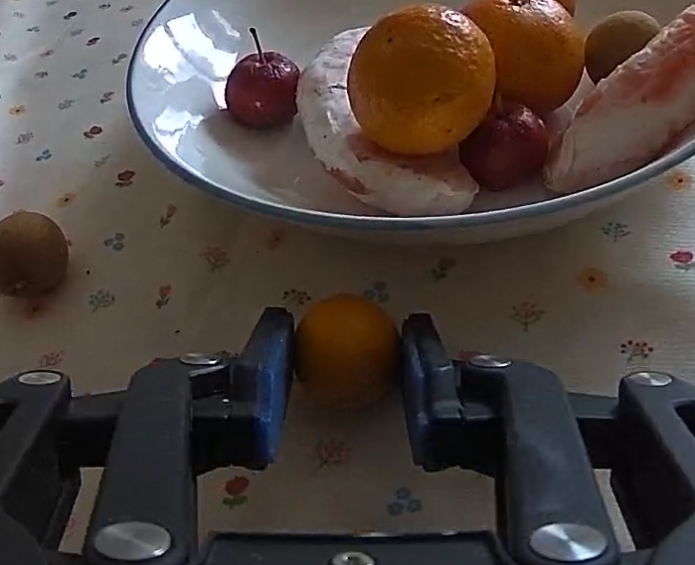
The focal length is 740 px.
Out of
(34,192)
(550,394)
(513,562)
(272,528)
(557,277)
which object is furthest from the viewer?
(34,192)

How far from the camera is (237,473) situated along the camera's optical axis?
164 mm

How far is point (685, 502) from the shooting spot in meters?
0.067

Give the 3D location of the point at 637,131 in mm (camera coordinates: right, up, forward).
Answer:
(72, 36, 172)

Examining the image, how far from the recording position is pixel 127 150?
0.254 m

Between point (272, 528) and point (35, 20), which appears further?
point (35, 20)

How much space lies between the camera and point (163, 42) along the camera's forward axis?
0.237 m

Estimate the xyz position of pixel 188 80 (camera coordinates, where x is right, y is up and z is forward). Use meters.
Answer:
(-0.053, 0.066, 0.235)

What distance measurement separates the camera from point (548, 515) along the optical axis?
0.215 feet

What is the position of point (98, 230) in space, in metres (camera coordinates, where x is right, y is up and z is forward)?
(-0.080, 0.015, 0.229)

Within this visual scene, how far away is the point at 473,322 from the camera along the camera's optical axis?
0.181 meters

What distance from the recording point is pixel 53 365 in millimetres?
196

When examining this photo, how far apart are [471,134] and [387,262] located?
4.1cm

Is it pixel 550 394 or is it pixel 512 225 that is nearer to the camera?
pixel 550 394

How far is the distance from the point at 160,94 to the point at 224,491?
0.406 ft

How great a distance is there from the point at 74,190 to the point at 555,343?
171mm

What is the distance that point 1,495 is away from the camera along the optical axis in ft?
0.217

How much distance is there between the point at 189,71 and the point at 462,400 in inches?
6.92

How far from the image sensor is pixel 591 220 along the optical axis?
195 mm

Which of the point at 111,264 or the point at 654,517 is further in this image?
the point at 111,264

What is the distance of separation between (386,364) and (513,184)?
0.084 m

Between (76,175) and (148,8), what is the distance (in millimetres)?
127

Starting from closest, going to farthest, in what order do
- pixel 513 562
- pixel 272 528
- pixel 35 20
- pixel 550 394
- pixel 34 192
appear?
pixel 513 562, pixel 550 394, pixel 272 528, pixel 34 192, pixel 35 20
